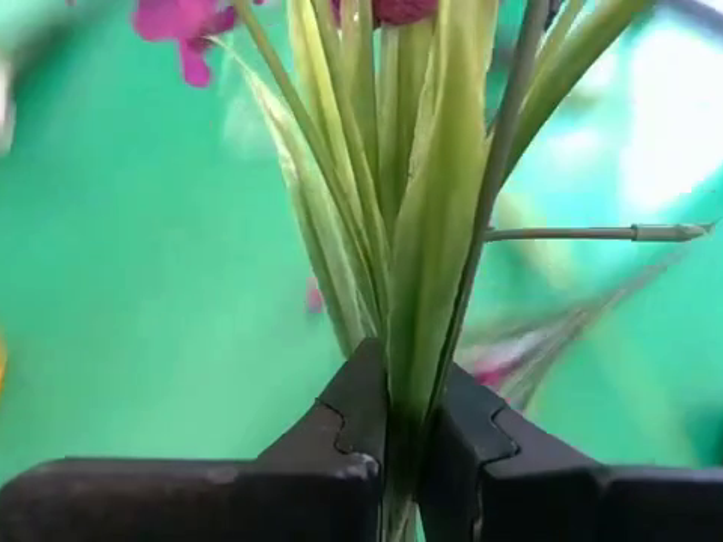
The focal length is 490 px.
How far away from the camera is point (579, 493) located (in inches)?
1.42

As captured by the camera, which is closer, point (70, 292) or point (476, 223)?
point (476, 223)

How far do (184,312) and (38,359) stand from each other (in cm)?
9.0

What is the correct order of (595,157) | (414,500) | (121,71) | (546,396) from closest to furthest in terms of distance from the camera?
1. (414,500)
2. (546,396)
3. (121,71)
4. (595,157)

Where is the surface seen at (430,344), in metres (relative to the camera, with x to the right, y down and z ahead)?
(0.012, 0.013, 0.084)

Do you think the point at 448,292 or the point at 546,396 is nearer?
the point at 448,292

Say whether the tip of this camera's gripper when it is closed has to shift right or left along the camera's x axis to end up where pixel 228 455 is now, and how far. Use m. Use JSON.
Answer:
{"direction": "left", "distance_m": 0.083}

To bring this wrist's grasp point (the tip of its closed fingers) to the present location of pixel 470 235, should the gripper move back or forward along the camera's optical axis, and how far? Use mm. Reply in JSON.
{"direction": "back", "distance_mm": 27}

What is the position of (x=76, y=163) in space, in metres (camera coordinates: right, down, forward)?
(-0.213, -0.080, 0.350)

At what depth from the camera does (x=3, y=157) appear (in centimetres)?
33.9

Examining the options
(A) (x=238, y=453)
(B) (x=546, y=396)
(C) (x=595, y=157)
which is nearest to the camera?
(A) (x=238, y=453)

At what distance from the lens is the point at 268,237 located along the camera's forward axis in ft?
1.166

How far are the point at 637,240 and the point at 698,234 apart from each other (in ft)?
0.210

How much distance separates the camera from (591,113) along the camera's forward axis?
0.490 m

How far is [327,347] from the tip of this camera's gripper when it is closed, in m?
0.221

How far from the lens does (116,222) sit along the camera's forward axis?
0.335 meters

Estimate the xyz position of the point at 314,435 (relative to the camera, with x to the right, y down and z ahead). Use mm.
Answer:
(-6, 21, 63)

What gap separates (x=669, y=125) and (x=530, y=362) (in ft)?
1.069

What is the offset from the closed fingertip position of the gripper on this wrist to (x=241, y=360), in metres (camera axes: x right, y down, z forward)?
(-0.082, 0.038, 0.200)

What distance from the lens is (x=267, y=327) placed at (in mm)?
324

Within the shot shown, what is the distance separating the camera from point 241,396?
300 millimetres

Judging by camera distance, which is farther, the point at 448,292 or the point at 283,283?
the point at 283,283

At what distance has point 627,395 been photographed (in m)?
0.352

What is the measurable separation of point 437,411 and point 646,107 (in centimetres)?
55.4

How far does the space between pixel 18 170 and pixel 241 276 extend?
7.14 inches

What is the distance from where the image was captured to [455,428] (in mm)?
66

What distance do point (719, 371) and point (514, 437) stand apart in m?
0.402
